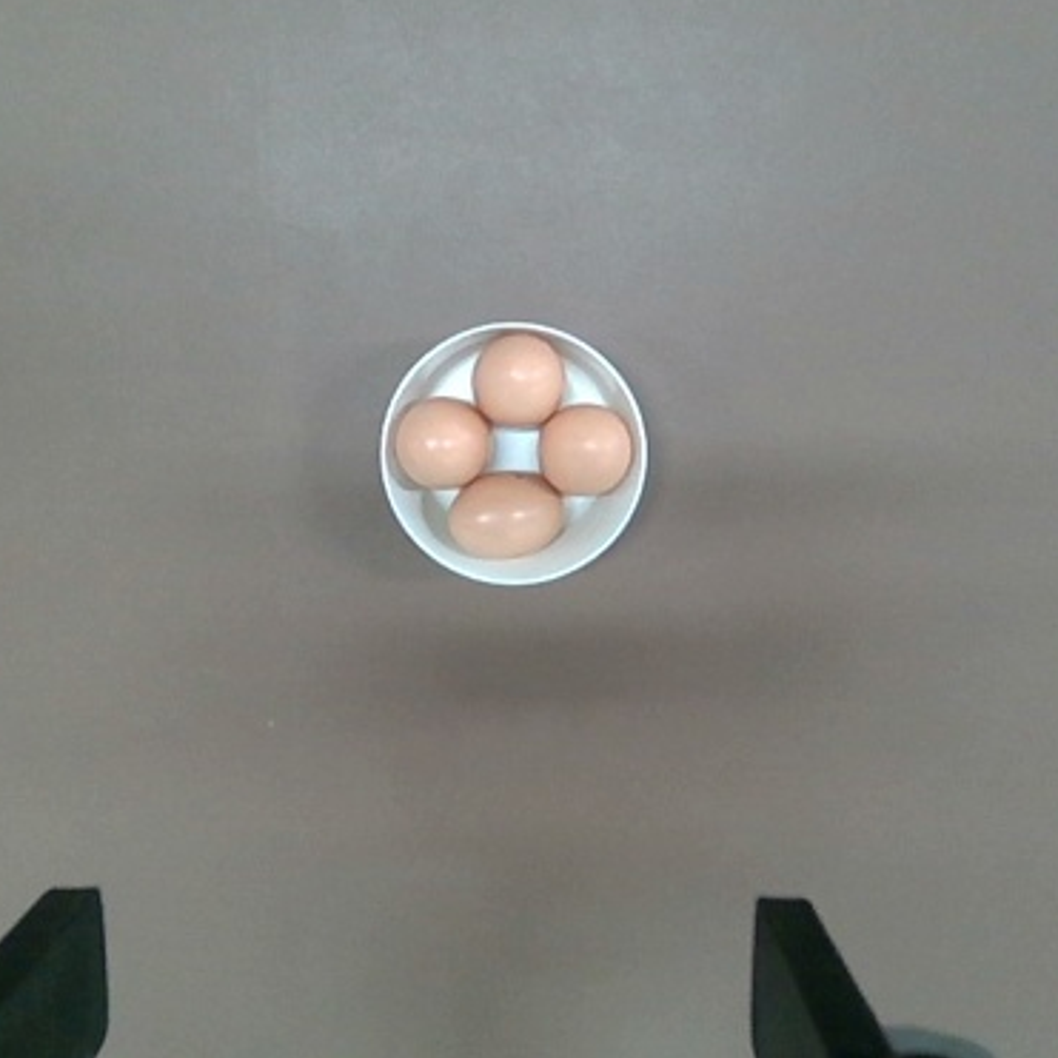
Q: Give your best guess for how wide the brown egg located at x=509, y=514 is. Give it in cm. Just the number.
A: 5.3
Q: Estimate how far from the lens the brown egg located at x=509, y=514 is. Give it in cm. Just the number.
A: 50.4
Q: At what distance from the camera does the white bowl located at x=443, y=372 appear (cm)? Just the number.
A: 52.0
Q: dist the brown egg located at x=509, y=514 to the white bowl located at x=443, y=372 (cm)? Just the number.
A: 7.5
